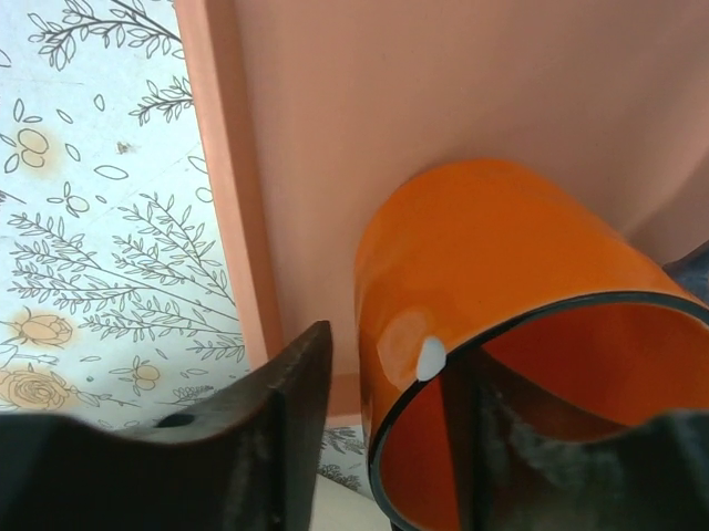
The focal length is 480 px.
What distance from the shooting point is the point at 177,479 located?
4.9 cm

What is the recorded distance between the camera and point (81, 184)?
6.91 inches

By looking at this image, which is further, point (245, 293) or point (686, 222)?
point (686, 222)

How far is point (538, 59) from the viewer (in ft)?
0.480

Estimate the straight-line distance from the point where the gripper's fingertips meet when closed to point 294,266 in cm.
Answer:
5.0

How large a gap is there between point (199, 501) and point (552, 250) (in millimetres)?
81

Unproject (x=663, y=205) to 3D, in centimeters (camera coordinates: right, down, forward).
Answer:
(12.0, -2.3, 17.7)

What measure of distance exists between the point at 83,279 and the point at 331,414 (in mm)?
113

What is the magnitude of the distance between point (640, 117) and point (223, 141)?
5.40 inches

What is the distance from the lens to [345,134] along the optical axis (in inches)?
6.15

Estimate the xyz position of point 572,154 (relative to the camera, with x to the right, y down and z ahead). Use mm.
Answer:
(77, -39, 164)

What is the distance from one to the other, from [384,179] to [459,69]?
0.043 metres

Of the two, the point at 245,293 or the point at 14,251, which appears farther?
the point at 14,251

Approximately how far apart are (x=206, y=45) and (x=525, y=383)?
4.23 inches

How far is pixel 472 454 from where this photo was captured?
8.9 centimetres

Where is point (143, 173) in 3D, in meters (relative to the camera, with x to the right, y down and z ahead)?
(-0.074, -0.033, 0.175)

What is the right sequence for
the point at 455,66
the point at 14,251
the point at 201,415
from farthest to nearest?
the point at 14,251, the point at 455,66, the point at 201,415

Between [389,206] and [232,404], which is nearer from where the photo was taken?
[232,404]

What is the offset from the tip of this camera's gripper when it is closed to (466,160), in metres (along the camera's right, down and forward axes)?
(0.029, -0.056, 0.014)

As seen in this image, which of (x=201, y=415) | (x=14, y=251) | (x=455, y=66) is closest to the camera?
(x=201, y=415)

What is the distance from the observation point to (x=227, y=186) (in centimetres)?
13.9

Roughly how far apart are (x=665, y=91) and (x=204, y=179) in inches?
6.39

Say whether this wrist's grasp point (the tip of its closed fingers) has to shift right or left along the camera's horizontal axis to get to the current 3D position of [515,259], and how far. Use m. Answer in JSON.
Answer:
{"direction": "right", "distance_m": 0.025}

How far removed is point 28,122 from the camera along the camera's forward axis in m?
0.163

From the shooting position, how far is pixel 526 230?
109 millimetres

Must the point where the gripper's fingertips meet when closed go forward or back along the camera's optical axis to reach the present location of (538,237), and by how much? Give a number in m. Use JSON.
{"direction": "back", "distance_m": 0.043}

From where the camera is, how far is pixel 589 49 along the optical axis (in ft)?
0.477
